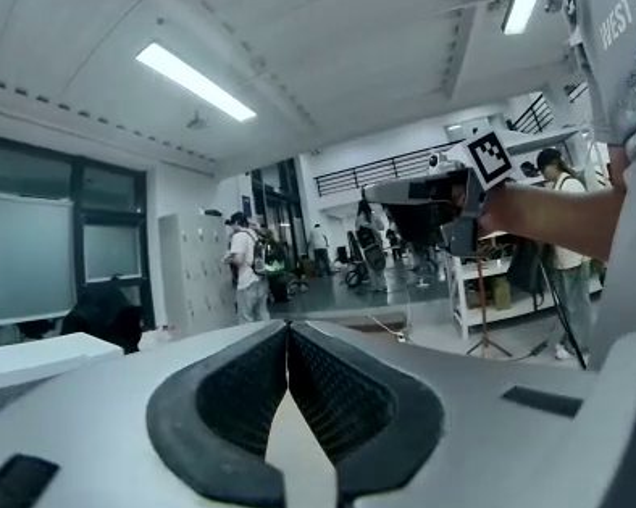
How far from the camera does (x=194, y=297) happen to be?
9.070 ft

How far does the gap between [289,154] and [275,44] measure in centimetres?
188.1

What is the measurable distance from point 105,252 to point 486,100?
208.17 inches

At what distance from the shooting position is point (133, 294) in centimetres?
266.2

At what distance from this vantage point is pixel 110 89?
167.4 centimetres

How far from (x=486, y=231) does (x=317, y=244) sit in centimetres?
423.0

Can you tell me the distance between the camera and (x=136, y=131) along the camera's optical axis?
7.845 ft

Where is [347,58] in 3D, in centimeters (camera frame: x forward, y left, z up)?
(204.2, -37.0, 200.6)

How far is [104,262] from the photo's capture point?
2.29m

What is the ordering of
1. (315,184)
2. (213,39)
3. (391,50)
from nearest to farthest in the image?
1. (213,39)
2. (391,50)
3. (315,184)

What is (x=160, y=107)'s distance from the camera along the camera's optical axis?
2258mm

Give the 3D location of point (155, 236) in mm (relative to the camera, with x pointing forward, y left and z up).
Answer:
(2853, 2166, 172)

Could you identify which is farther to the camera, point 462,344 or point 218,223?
point 218,223

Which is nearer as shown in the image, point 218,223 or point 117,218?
point 117,218

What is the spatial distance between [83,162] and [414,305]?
176.87 inches

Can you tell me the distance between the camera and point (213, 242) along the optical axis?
3123 millimetres

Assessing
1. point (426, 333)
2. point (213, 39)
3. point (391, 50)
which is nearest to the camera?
point (213, 39)

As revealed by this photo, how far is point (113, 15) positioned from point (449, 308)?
4.63 metres

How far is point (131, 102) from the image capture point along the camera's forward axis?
200.2 centimetres

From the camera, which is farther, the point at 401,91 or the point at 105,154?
the point at 401,91

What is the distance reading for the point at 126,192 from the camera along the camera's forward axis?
255.0cm

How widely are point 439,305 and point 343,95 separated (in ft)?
9.95

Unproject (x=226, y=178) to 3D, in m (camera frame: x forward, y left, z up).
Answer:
(3.844, 1.564, 1.281)
